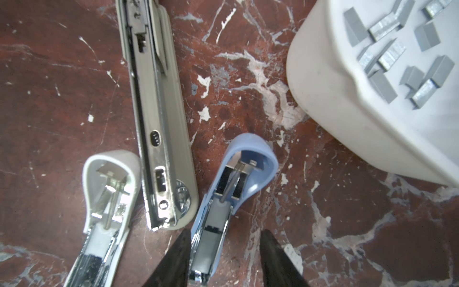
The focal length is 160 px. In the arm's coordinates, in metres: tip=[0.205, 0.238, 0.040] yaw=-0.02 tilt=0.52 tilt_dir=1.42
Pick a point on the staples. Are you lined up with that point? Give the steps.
Staples: pixel (382, 27)
Going straight down, the gripper lands at: (218, 214)
Offset right in the picture: about 0.141 m
Offset up in the picture: about 0.148 m
Picture right, in the arm's axes = (cos(yaw), sin(yaw)) = (cos(-0.02), sin(-0.02)) = (1.000, -0.020)
Picture up, in the arm's axes = (-sin(yaw), cos(yaw)) = (0.020, 1.000)
Move = offset right * picture right + offset up * picture up = 0.141 * (1.000, -0.020) + 0.148 * (0.020, 1.000) = (0.144, 0.145) m
New position = tip + move = (0.205, 0.238) + (0.144, 0.145) = (0.349, 0.383) m
Distance to move = sqrt(0.144^2 + 0.145^2) = 0.204 m
Lined up (within 0.02 m)? 0.204 >= 0.02, so no
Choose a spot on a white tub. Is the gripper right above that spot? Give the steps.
White tub: pixel (335, 99)
Going straight down, the gripper lands at: (218, 214)
Offset right in the picture: about 0.065 m
Offset up in the picture: about 0.074 m
Picture right, in the arm's axes = (cos(yaw), sin(yaw)) = (cos(-0.02), sin(-0.02)) = (1.000, -0.020)
Picture up, in the arm's axes = (-sin(yaw), cos(yaw)) = (0.020, 1.000)
Move = offset right * picture right + offset up * picture up = 0.065 * (1.000, -0.020) + 0.074 * (0.020, 1.000) = (0.066, 0.073) m
New position = tip + move = (0.205, 0.238) + (0.066, 0.073) = (0.271, 0.311) m
Distance to move = sqrt(0.066^2 + 0.073^2) = 0.098 m
Lined up (within 0.02 m)? 0.098 >= 0.02, so no
